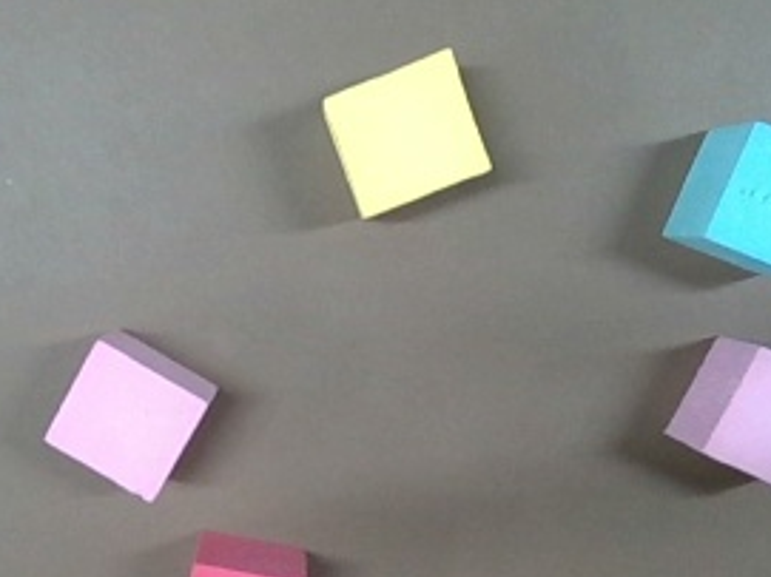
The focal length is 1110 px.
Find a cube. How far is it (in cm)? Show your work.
Location: (408, 135)
Endpoints: (341, 160), (471, 109)
Size in the image = sqrt((471 - 341)^2 + (160 - 109)^2) = 140 px
Real size: about 6.5 cm
Depth = focal length * real size / size in the image = 1110 * 6.5 / 140 = 51.5 cm
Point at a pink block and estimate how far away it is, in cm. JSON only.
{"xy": [761, 413], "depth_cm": 54.5}
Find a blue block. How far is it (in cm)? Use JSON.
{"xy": [766, 197], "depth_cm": 52.2}
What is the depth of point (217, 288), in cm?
59.7
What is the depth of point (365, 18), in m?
0.57
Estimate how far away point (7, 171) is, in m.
0.59
